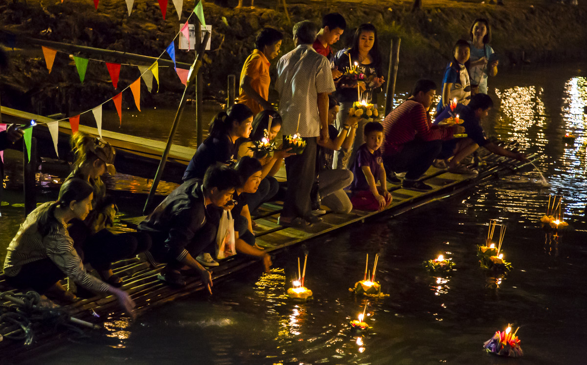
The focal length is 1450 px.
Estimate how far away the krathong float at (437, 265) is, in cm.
1244.5
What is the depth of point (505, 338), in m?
9.180
